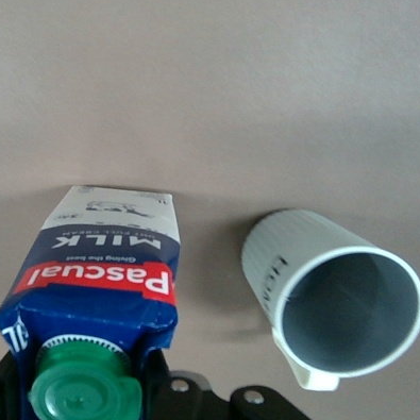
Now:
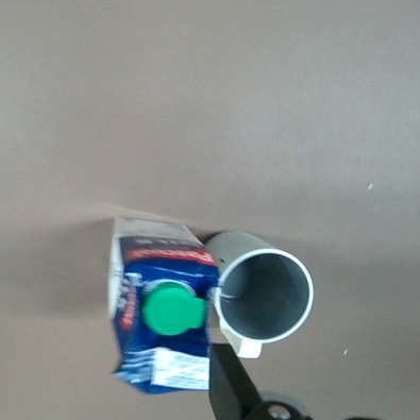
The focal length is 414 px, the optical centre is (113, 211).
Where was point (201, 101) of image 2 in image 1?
[244, 25]
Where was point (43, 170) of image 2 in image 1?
[25, 138]
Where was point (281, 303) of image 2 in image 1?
[365, 313]
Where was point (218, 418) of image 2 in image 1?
on the gripper
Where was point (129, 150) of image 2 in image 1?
[141, 103]
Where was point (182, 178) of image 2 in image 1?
[218, 139]
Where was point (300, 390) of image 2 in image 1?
[377, 408]
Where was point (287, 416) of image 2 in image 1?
on the gripper
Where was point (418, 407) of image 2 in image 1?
out of view
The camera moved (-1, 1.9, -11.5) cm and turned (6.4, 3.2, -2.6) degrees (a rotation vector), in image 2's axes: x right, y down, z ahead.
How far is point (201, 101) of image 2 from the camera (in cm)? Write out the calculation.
In image 1: (244, 25)
Lens distortion: small
With the camera's turn undone = (244, 25) rotated by (-6.4, -3.2, 2.6) degrees = (221, 86)
Parallax in x = 221 - 201 = 20 px
Pixels from centre = 221 - 113 = 108 px
Depth = (focal length · move right - pixels from centre · move ahead) / parallax = (414 · (-1) - 108 · (-11.5)) / 20 = (-414 - (-1242)) / 20 = 828 / 20 = 41.4 cm
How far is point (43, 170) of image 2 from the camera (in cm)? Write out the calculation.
In image 1: (25, 138)
Lens distortion: small
With the camera's turn undone = (25, 138) rotated by (-6.4, -3.2, 2.6) degrees = (4, 180)
Parallax in x = 4 - 43 = -39 px
Pixels from centre = 4 - 113 = -109 px
Depth = (focal length · move right - pixels from centre · move ahead) / parallax = (414 · (-1) - (-109) · (-11.5)) / (-39) = (-414 - 1253.5) / (-39) = -1667.5 / (-39) = 42.8 cm
